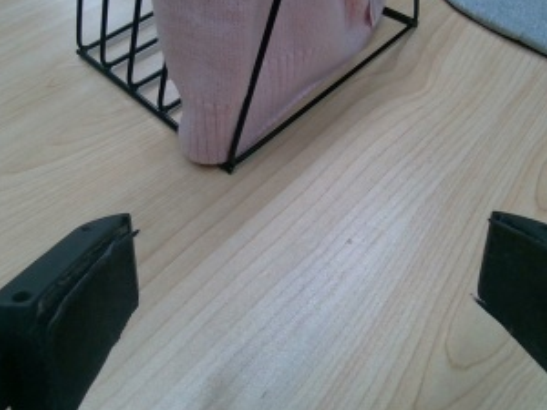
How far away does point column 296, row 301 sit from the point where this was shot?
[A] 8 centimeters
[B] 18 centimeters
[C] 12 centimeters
B
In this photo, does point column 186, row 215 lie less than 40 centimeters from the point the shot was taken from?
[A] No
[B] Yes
B
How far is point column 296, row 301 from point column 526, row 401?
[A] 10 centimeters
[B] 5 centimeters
A
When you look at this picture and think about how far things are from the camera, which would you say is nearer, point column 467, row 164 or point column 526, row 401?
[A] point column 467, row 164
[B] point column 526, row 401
B
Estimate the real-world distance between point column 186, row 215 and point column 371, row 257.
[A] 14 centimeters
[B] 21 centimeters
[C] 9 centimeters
C
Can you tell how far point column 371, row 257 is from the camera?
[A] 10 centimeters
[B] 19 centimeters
B
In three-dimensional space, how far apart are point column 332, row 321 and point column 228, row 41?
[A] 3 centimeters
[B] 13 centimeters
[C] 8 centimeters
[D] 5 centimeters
B
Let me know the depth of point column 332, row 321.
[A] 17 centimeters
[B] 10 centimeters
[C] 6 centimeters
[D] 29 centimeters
A
